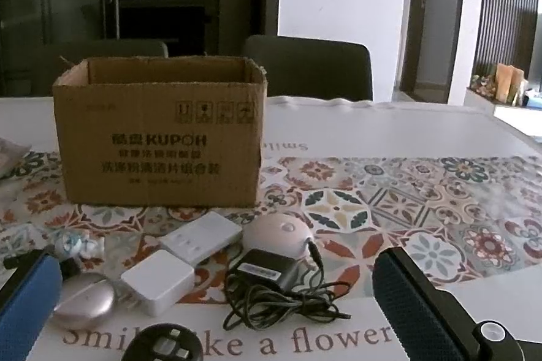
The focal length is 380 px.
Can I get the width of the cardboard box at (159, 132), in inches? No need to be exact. I'd estimate 9 inches.
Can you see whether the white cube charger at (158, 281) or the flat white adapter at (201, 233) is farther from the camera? The flat white adapter.
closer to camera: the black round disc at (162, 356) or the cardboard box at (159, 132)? The nearer one is the black round disc.
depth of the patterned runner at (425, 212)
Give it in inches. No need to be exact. 17 inches from the camera.
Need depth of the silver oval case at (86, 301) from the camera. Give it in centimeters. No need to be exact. That's 27 centimeters.
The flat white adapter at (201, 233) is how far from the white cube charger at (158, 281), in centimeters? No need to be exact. About 8 centimeters apart.
